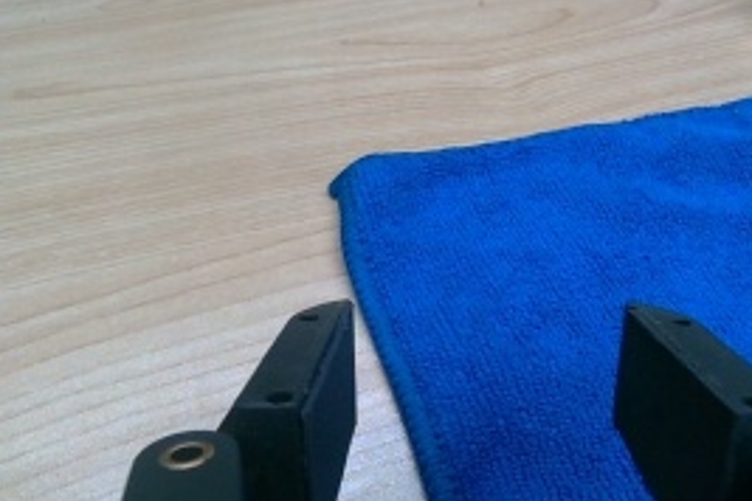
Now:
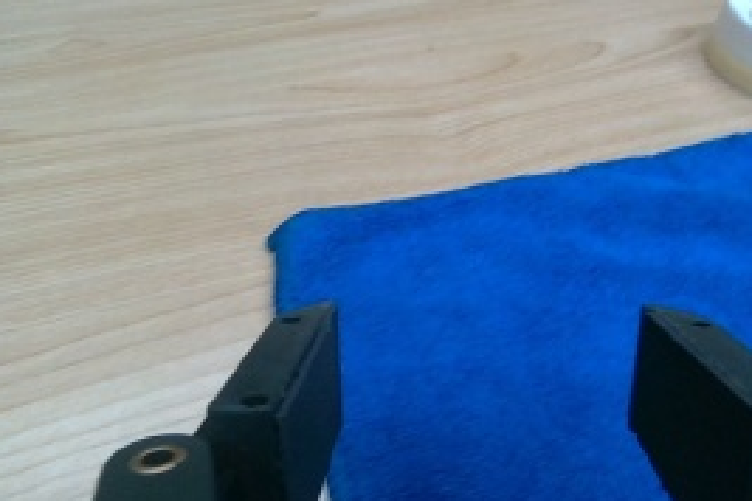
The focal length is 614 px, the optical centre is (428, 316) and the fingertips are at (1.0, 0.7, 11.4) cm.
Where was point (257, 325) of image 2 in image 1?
[321, 269]
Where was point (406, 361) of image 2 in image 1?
[480, 303]
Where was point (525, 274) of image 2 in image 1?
[594, 220]
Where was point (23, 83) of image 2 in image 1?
[75, 37]
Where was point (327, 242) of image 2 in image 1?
[393, 186]
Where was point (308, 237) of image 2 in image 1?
[373, 181]
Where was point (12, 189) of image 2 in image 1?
[70, 139]
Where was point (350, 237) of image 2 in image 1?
[415, 183]
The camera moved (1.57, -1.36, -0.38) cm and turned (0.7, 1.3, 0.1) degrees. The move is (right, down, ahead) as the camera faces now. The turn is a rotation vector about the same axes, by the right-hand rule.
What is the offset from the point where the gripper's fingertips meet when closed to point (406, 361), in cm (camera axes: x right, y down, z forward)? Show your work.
Match in image 1: (480, 303)
Lens distortion: small
Without the rotation = (480, 303) rotated by (-0.7, -1.3, -0.1) degrees = (466, 310)
Shift in x = 466 − 406 = 60 px
Pixels from centre = 466 − 428 = 38 px
Depth = (focal length × move right − pixels from centre × move ahead) / shift = (614 × 1.57 − 38 × (-0.38)) / 60 = (963.98 − (-14.44)) / 60 = 978.42 / 60 = 16.3 cm
Right of the camera = (x − centre x) × depth / focal length = (406 − 428) × 16.3 / 614 = -0.6 cm
Down from the camera = (y − centre y) × depth / focal length = (361 − 316) × 16.3 / 614 = 1.2 cm
From the fingertips = (right, down, depth) − fingertips = (-0.6, 1.2, 16.3) − (1.0, 0.7, 11.4) = (-1.6, 0.5, 4.9) cm
Between the fingers? no
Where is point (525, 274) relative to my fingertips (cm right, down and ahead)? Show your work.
Match in image 1: (594, 220)
Lens distortion: small
Without the rotation = (594, 220) rotated by (-0.7, -1.3, -0.1) degrees = (579, 228)
Shift in x = 579 − 525 = 54 px
Pixels from centre = 579 − 428 = 151 px
Depth = (focal length × move right − pixels from centre × move ahead) / shift = (614 × 1.57 − 151 × (-0.38)) / 54 = (963.98 − (-57.38)) / 54 = 1021.36 / 54 = 18.9 cm
Right of the camera = (x − centre x) × depth / focal length = (525 − 428) × 18.9 / 614 = 3.0 cm
Down from the camera = (y − centre y) × depth / focal length = (274 − 316) × 18.9 / 614 = -1.3 cm
From the fingertips = (right, down, depth) − fingertips = (3.0, -1.3, 18.9) − (1.0, 0.7, 11.4) = (2.0, -2.0, 7.5) cm
Between the fingers? no
